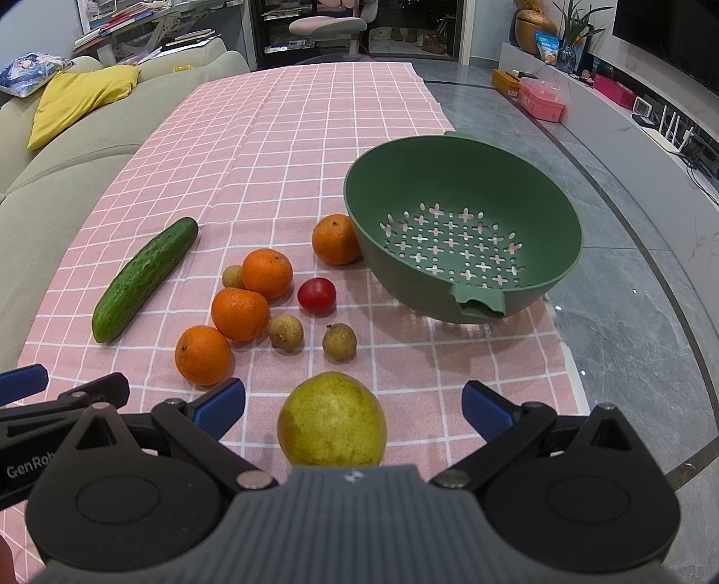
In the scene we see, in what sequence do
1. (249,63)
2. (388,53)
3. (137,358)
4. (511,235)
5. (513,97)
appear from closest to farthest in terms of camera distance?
1. (137,358)
2. (511,235)
3. (513,97)
4. (249,63)
5. (388,53)

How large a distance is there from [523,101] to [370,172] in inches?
76.09

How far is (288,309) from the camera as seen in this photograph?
0.910 ft

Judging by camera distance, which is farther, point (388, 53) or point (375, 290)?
point (388, 53)

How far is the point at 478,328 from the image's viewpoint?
26.2 centimetres

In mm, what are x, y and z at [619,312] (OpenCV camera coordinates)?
(745, 28, 742)

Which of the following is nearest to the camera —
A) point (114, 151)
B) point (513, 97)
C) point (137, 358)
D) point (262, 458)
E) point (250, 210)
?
point (262, 458)

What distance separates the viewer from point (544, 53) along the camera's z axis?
142.2 centimetres

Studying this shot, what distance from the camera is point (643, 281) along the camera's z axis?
0.804 meters

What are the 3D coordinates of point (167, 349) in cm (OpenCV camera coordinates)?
(-16.2, 4.0, 25.4)

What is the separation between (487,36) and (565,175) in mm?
1814

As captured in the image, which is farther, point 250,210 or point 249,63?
point 249,63

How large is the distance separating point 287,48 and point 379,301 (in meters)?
2.562

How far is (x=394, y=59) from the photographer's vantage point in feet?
7.202

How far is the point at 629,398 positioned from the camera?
1.948ft

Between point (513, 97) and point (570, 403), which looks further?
point (513, 97)

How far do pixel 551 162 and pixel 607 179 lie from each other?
1.021 ft

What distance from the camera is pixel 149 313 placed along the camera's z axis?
0.277m

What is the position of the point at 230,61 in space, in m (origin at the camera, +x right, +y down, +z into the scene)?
(-0.534, -1.026, 1.081)

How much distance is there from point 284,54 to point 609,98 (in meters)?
2.199

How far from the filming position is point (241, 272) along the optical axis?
0.907 feet

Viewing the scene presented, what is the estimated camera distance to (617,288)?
0.790 m

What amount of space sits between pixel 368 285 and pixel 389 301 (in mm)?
25
